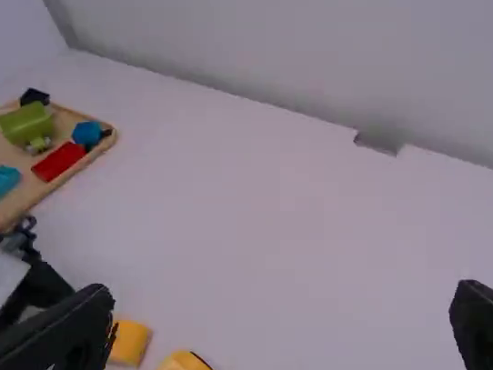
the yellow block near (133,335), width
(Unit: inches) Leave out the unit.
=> 1.0
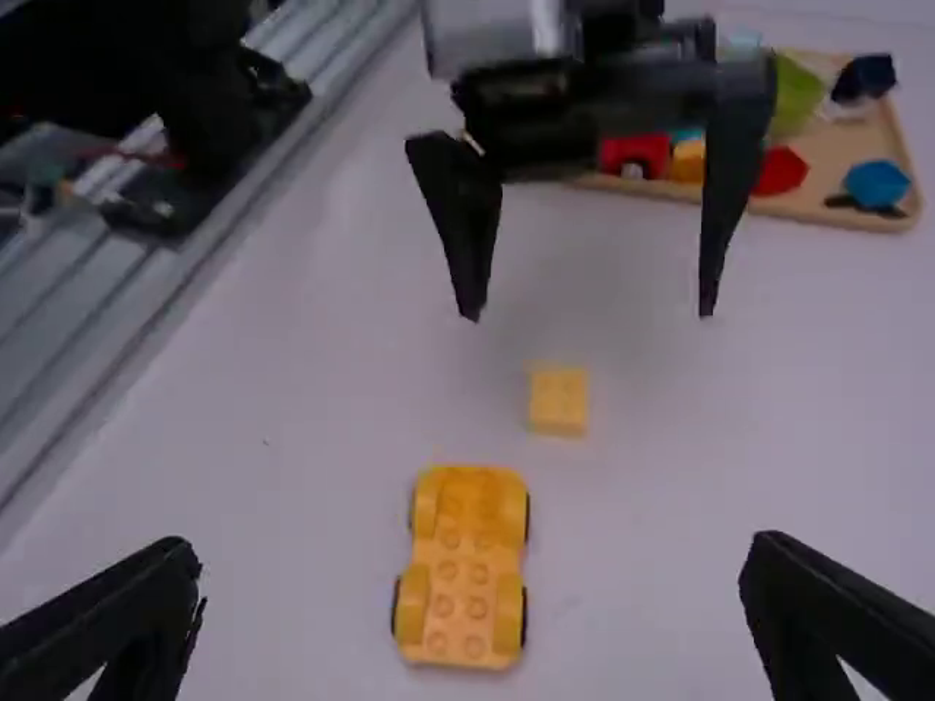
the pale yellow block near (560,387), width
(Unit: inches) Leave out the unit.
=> 1.3
